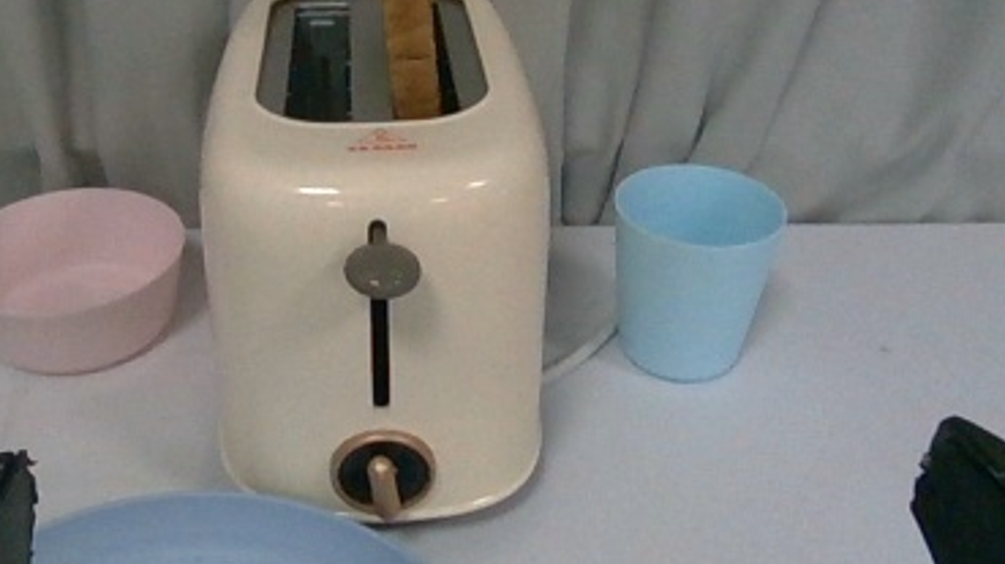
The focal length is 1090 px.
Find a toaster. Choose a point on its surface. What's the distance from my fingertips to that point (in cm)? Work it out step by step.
Where the fingertips would meet: pixel (429, 458), depth ≈ 10.0 cm
Toaster: pixel (377, 243), depth ≈ 36.0 cm
Forward = object depth - fingertip depth = 36.0 - 10.0 = 26.0 cm
Right of the fingertips ≈ 0.3 cm
Down from the fingertips ≈ -1.3 cm
Straight-line distance = √(forward² + right² + down²) = √(26.0² + 0.3² + (-1.3)²) = 26.0 cm
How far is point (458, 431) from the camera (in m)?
0.410
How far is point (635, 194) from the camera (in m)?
0.518
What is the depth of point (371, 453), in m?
0.405
